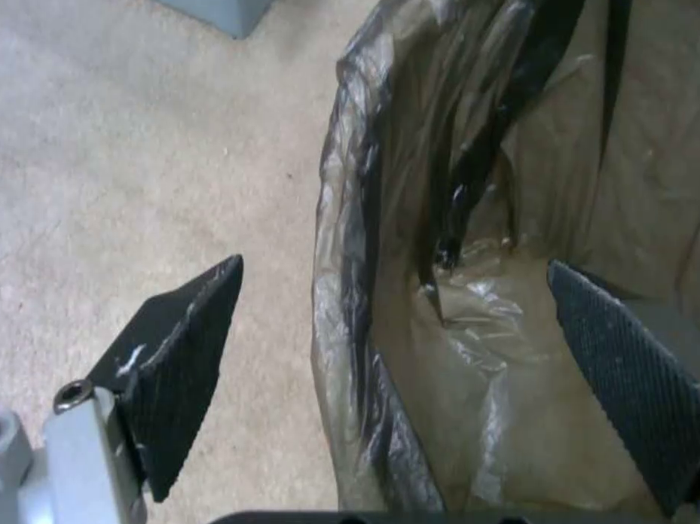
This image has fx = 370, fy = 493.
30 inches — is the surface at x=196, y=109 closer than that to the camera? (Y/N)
Y.

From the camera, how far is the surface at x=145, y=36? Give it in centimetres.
The camera is 45.6 centimetres from the surface at x=145, y=36.

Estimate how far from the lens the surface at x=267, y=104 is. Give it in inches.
It's about 16.9 inches away.

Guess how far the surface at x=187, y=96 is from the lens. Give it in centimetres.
Around 42.8 centimetres.

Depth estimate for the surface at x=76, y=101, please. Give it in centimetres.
Maybe 42.0 centimetres.

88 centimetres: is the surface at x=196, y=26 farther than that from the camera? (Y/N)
N.

